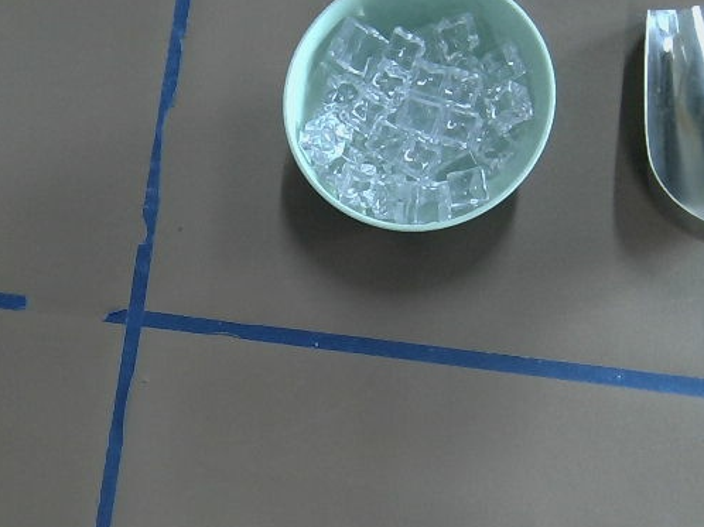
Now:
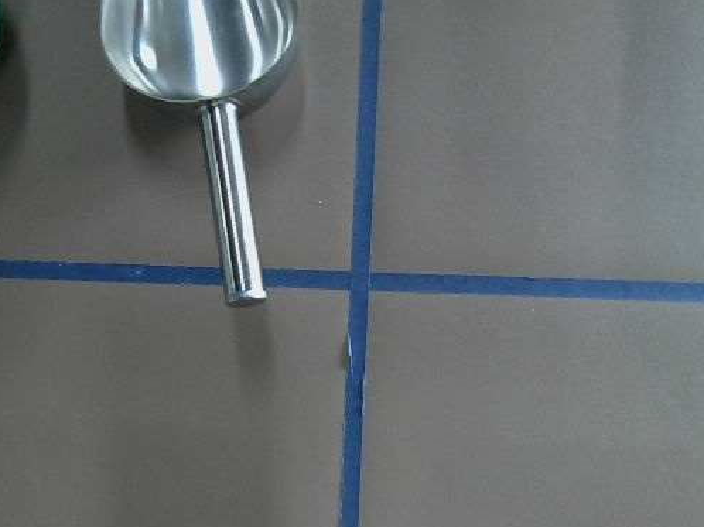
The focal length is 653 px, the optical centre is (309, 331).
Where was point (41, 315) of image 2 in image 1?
[517, 408]
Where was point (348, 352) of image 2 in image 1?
out of view
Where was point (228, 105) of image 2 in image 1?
out of view
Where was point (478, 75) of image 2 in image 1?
out of view
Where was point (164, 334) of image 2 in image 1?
[641, 439]
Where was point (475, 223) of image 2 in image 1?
out of view
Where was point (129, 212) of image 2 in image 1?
[612, 317]
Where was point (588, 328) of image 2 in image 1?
out of view
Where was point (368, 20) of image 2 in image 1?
out of view
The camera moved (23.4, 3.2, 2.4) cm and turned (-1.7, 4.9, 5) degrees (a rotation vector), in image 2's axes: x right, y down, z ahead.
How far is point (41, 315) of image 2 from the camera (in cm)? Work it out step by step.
Same point in image 1: (517, 408)
Lens distortion: small
With the camera's turn undone = (517, 408) rotated by (1.7, -4.9, -5) degrees = (461, 371)
Shift in x = 461 - 41 = 420 px
Pixels from centre = 461 - 309 = 152 px
Depth = (focal length * move right - pixels from centre * move ahead) / shift = (653 * 23.4 - 152 * 2.4) / 420 = (15280.2 - 364.8) / 420 = 14915.4 / 420 = 35.5 cm
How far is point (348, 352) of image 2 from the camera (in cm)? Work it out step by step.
Same point in image 1: out of view, so can't triangulate
Depth by eye ~ 34.6 cm
